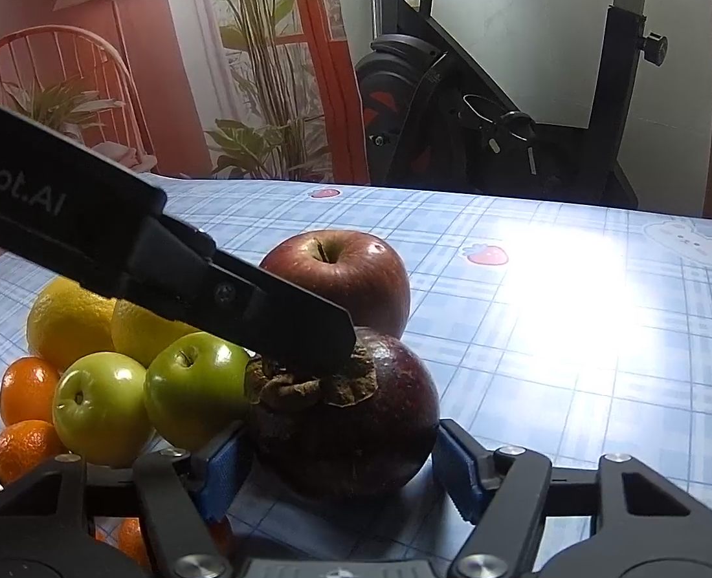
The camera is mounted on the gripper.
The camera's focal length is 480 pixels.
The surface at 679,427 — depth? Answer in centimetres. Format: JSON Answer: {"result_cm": 15.3}
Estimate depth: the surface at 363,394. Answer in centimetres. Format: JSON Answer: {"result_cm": 11.5}
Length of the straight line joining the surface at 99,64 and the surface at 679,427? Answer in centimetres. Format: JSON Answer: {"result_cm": 99.9}
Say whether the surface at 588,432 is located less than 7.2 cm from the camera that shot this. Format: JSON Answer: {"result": false}
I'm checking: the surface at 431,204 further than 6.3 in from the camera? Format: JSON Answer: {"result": true}
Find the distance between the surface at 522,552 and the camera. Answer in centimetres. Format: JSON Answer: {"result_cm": 6.0}
